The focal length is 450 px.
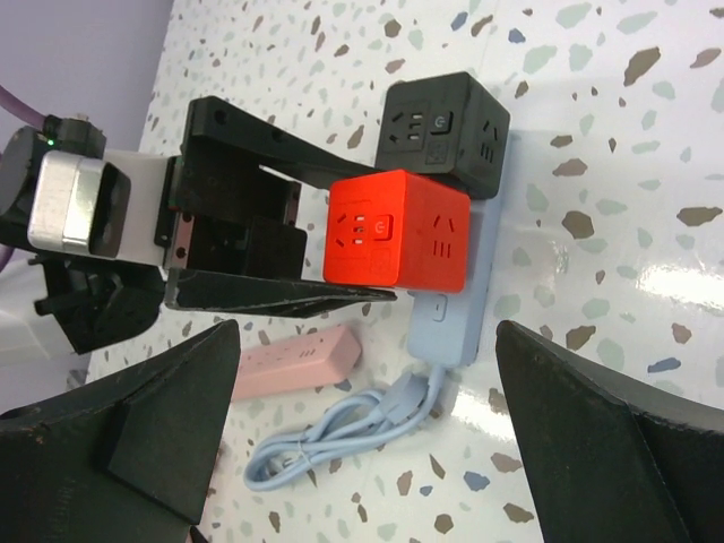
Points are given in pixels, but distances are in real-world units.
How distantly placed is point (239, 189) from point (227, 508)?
0.37 m

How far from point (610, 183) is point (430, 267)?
0.438 ft

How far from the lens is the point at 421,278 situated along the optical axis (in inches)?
9.04

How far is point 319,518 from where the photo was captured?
387 mm

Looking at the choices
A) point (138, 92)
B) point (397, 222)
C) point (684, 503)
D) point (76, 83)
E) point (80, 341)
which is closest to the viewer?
point (684, 503)

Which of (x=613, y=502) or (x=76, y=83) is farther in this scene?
(x=76, y=83)

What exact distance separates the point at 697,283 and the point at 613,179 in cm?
7.7

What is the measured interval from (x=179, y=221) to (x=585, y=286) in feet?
0.79

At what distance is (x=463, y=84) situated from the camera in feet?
0.81

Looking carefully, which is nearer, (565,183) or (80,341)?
(565,183)

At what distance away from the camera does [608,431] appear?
7.8cm

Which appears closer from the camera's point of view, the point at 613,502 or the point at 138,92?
the point at 613,502

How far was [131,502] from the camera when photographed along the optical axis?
8.5 cm

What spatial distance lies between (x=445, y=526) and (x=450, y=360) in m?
0.12

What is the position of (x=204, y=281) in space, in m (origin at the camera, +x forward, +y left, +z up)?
(0.229, 0.086, -0.001)

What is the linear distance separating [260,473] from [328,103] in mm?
367

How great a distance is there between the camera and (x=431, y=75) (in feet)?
1.21

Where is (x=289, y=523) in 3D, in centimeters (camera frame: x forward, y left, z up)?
(40.9, 7.6, -22.7)

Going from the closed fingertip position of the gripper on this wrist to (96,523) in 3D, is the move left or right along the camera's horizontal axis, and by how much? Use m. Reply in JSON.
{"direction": "left", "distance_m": 0.046}

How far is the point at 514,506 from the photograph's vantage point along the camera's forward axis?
286 mm

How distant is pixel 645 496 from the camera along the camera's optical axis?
0.07 meters

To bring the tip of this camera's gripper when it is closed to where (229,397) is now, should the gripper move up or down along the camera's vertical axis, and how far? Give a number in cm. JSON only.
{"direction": "down", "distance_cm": 1.9}

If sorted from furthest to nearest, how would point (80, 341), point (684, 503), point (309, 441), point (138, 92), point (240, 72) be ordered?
1. point (138, 92)
2. point (240, 72)
3. point (309, 441)
4. point (80, 341)
5. point (684, 503)

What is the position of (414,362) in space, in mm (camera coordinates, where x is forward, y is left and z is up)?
(345, -34, -65)

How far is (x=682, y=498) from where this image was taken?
60 mm

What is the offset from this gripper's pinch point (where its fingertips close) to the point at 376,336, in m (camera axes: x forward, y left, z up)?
(0.223, -0.006, -0.031)

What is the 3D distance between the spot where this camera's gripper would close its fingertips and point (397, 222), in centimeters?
8.6
